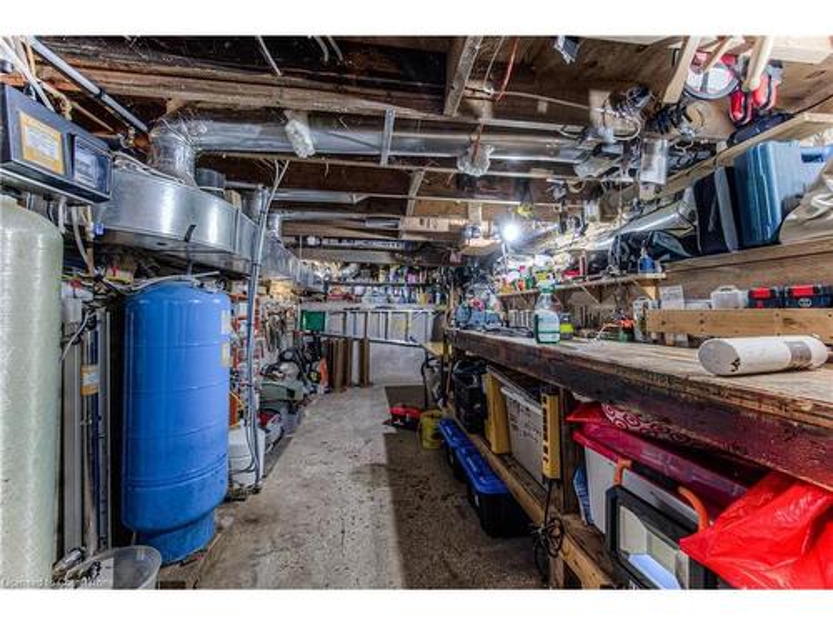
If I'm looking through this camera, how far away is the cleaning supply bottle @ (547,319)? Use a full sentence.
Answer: The cleaning supply bottle @ (547,319) appears at a camera distance of 82.1 inches.
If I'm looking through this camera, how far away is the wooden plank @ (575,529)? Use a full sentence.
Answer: The wooden plank @ (575,529) appears at a camera distance of 73.3 inches.
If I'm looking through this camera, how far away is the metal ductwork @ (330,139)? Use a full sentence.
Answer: The metal ductwork @ (330,139) appears at a camera distance of 85.0 inches.
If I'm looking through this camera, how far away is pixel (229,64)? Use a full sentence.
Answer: Pixel (229,64) appears at a camera distance of 71.5 inches.
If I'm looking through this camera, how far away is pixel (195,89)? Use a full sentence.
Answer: Pixel (195,89) appears at a camera distance of 72.2 inches.
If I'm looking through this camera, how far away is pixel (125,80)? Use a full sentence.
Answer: Pixel (125,80) appears at a camera distance of 71.2 inches.
